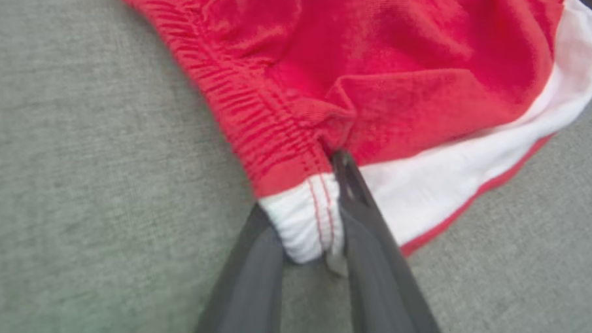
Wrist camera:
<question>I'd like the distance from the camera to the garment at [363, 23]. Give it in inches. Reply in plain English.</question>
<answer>It's 4.1 in away.</answer>
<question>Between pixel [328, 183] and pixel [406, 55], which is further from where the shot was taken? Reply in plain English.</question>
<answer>I'd go with pixel [406, 55].</answer>
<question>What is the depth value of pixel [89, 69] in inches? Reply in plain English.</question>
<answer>Approximately 3.9 in.</answer>
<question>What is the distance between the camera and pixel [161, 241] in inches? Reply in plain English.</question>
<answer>Close to 3.4 in.</answer>
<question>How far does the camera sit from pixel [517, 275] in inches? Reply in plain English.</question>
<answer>Estimated at 4.1 in.</answer>
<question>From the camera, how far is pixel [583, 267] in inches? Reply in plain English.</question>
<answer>I'd estimate 4.3 in.</answer>
